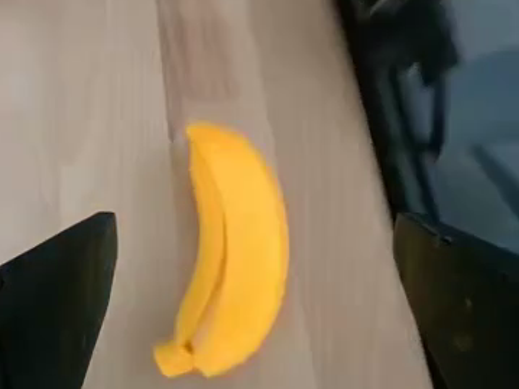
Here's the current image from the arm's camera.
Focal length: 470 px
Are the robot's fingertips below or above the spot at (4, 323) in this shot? above
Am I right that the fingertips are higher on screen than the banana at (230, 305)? yes
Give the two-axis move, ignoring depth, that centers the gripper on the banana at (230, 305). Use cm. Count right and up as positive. [-0.1, -3.7]
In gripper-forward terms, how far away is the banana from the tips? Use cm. 2.2
